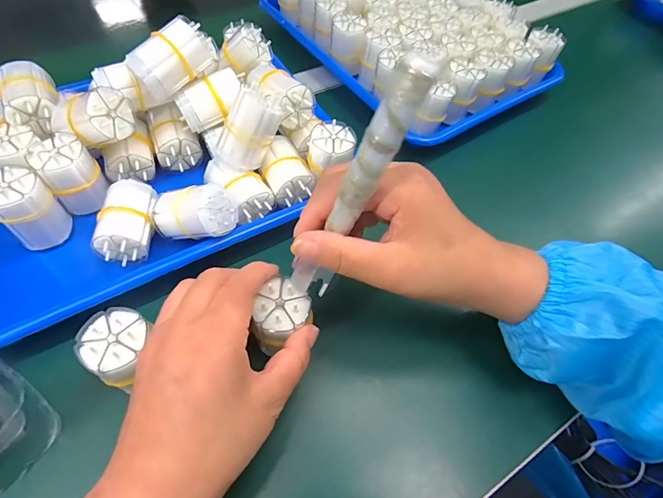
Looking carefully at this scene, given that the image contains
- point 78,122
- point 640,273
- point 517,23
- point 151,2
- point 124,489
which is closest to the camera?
point 124,489

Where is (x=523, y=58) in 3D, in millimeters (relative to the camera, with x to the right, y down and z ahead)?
(204, -203, 414)

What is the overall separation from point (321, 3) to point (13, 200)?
367 mm

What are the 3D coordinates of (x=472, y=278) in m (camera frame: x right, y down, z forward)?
(0.080, 0.016, 0.220)

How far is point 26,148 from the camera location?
293 millimetres

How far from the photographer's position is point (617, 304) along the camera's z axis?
219 mm

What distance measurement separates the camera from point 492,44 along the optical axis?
421 mm

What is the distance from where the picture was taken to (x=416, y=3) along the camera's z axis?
0.462 m

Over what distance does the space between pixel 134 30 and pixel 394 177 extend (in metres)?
1.773

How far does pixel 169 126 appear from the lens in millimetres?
346

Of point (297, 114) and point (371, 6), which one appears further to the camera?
point (371, 6)

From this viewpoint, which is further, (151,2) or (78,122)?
(151,2)

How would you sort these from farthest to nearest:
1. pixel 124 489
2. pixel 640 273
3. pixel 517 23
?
pixel 517 23
pixel 640 273
pixel 124 489

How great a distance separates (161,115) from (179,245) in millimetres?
134

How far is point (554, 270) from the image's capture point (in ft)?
0.792

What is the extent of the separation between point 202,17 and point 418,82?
1728mm

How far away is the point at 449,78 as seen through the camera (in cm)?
38.0

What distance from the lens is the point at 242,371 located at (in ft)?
0.649

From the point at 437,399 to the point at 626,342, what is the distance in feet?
0.476

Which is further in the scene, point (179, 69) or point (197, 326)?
point (179, 69)

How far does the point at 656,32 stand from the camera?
603 mm

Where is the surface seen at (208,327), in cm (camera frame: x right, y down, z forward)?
(-6.2, 3.9, 19.6)

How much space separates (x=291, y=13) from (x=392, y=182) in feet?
1.314
